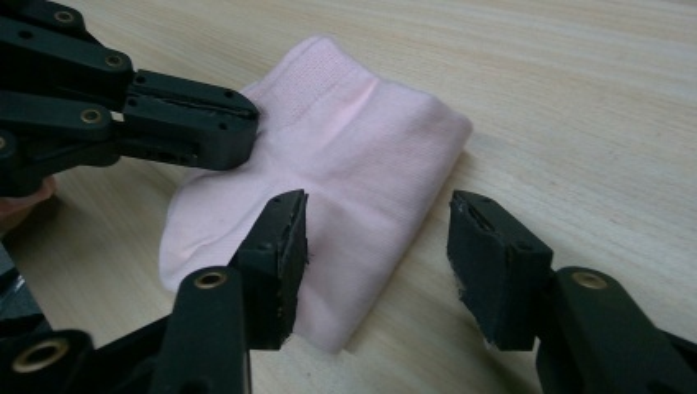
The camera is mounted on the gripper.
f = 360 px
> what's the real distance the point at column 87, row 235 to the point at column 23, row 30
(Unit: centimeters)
9.2
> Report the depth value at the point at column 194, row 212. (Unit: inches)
4.6
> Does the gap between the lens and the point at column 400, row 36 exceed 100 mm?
yes
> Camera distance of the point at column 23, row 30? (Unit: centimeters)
11.0
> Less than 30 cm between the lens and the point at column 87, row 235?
yes
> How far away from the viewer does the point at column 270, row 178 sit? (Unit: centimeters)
11.1
